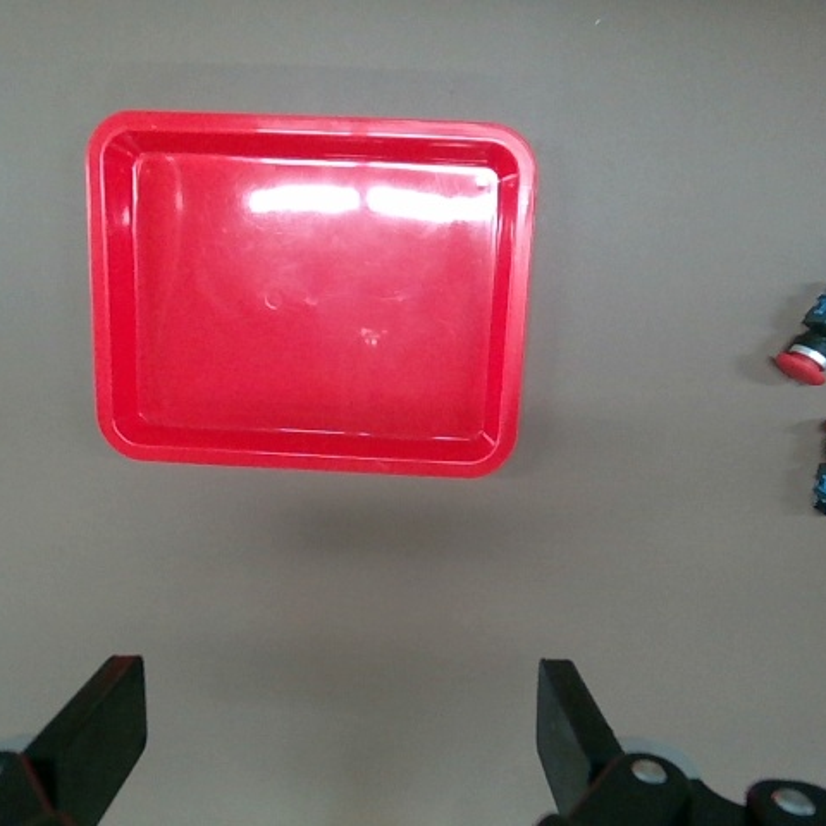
> How should I move, left or right, to get my gripper in line with the red tray located at x=314, y=293?
left
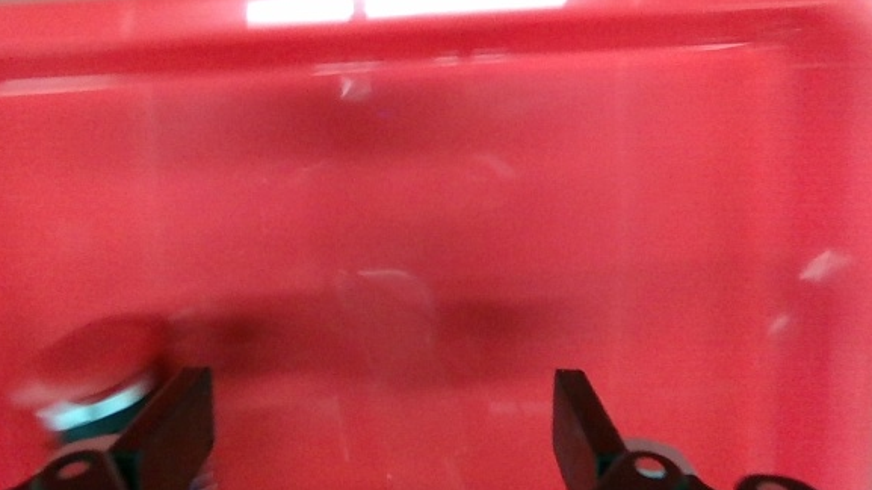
> How should I move, left or right, to get my gripper in line with the red button located at x=86, y=359?
left
